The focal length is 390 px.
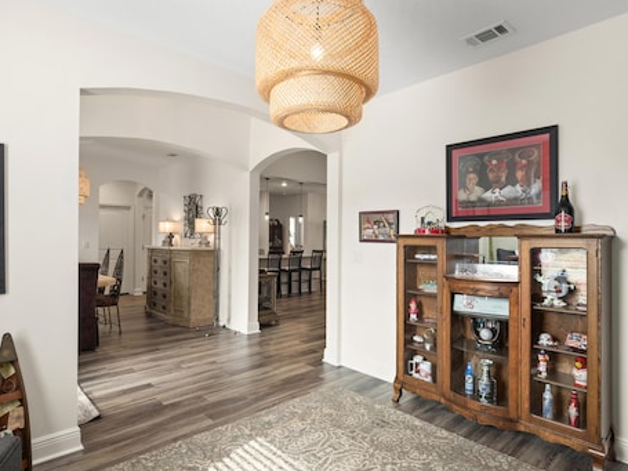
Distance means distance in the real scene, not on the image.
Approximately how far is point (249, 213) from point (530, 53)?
12.9 ft

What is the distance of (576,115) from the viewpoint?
9.30ft

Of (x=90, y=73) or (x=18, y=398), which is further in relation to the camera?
(x=90, y=73)

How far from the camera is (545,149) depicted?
2956mm

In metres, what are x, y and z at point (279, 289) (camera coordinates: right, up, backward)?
(-0.86, -1.32, -9.27)

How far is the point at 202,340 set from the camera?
521cm

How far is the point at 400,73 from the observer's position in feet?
11.6

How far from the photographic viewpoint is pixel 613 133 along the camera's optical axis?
2.68 meters

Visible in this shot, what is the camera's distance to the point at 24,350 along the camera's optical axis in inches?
91.4

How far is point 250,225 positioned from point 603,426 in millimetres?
4547

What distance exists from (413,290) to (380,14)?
2.16 meters

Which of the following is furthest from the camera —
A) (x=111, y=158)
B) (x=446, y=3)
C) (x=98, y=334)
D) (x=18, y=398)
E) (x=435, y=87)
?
(x=111, y=158)

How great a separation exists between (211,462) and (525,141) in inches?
126

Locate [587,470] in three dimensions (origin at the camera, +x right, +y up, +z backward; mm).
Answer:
(1688, -1458, -2413)

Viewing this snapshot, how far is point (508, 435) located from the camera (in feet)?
9.29

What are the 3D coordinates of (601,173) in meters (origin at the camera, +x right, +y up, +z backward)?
(1.95, 0.42, -2.72)

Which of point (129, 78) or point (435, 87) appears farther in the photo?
point (435, 87)

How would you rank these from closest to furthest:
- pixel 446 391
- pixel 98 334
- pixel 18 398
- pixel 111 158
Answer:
pixel 18 398
pixel 446 391
pixel 98 334
pixel 111 158

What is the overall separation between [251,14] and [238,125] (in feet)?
10.3

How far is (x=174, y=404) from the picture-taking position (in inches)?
125

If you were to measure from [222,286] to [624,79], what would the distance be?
5.31 metres

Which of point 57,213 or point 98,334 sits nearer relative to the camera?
point 57,213

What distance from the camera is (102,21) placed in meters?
2.65
